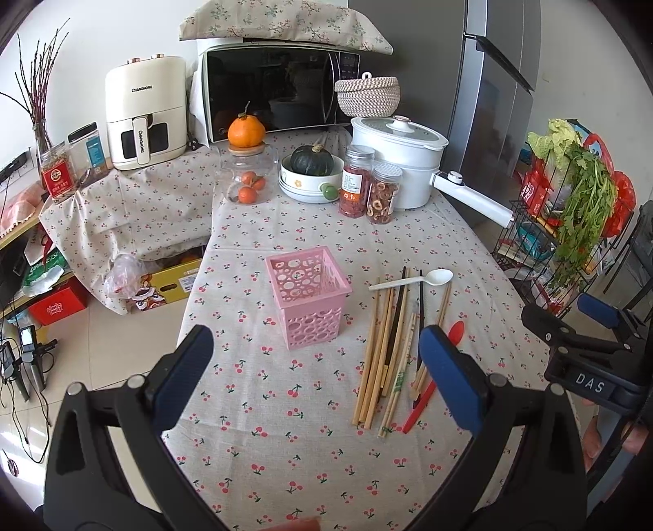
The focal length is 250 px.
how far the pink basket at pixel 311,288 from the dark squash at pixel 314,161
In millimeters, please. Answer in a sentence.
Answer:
The real-world distance between the pink basket at pixel 311,288 and the dark squash at pixel 314,161 is approximately 311 mm.
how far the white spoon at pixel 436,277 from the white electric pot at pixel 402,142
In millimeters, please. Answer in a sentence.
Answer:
The real-world distance between the white spoon at pixel 436,277 and the white electric pot at pixel 402,142 is approximately 265 mm.
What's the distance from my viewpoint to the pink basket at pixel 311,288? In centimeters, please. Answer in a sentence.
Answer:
The pink basket at pixel 311,288 has a depth from the camera of 33.7 cm.
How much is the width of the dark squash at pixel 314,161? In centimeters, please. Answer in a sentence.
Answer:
Edge to edge, the dark squash at pixel 314,161 spans 9.5 cm.
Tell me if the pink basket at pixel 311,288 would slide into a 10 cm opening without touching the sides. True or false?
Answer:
True.
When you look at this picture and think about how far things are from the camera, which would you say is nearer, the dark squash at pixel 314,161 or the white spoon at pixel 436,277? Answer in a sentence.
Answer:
Depth-wise, of the dark squash at pixel 314,161 and the white spoon at pixel 436,277, the nearer is the white spoon.
